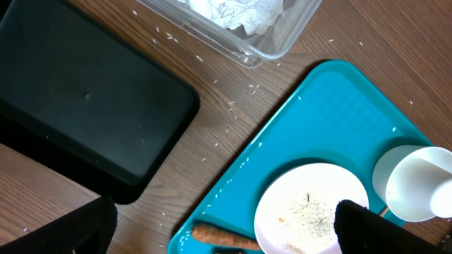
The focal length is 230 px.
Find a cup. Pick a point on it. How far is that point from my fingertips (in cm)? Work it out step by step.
Where the fingertips would meet: at (224, 208), depth: about 9.5 cm
Cup: at (412, 177), depth: about 31.8 cm
Ahead = object depth - fingertip depth = 31.8 - 9.5 = 22.3 cm
Right of the fingertips: about 26.1 cm
Down from the fingertips: about 3.6 cm
Straight-line distance = sqrt(ahead^2 + right^2 + down^2) = sqrt(22.3^2 + 26.1^2 + 3.6^2) = 34.5 cm
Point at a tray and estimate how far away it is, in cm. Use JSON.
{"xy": [337, 123], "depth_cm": 35.1}
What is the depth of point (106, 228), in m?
0.088
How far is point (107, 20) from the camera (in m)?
0.292
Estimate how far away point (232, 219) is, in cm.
36.8
